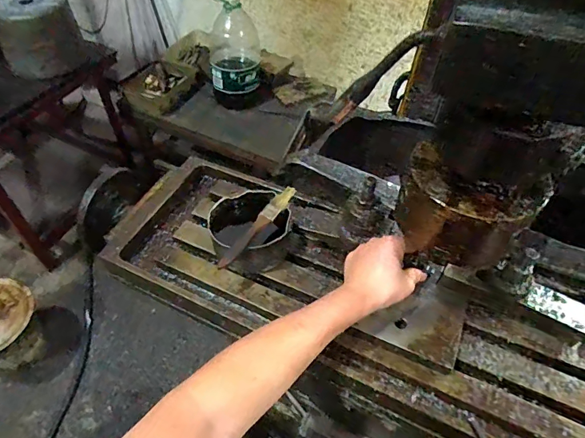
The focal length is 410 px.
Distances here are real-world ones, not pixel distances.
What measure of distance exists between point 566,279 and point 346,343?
301 millimetres

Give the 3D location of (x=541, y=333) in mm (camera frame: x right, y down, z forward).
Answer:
(293, 137, 510)

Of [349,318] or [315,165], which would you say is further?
[315,165]

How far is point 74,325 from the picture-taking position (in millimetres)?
1300

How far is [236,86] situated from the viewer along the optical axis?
1470 mm

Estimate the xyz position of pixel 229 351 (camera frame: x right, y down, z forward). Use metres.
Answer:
(-0.056, 0.116, 0.351)

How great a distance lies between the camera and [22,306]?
3.822 ft

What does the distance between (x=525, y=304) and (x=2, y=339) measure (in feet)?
4.162

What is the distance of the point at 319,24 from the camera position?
5.438 feet

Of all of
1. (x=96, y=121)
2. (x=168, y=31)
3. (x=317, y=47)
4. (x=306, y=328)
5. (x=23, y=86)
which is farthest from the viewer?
(x=96, y=121)

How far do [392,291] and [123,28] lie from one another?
202.9 centimetres

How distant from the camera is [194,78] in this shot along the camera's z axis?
1590 mm

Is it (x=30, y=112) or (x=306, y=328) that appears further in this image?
(x=30, y=112)

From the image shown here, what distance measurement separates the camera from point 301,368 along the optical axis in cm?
38.7

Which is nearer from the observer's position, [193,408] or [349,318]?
[193,408]

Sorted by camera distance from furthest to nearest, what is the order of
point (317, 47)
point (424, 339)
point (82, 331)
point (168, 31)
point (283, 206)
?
point (168, 31) → point (317, 47) → point (82, 331) → point (283, 206) → point (424, 339)

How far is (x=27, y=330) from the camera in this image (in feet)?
4.001

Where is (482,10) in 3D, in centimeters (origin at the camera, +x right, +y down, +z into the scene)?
(11.1, -12.3, 25.5)

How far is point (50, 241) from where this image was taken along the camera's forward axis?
155.0 centimetres

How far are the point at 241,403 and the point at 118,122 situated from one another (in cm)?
167.5

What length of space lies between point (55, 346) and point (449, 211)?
1.339 meters

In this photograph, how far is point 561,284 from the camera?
0.564 metres

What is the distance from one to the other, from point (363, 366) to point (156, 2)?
78.98 inches
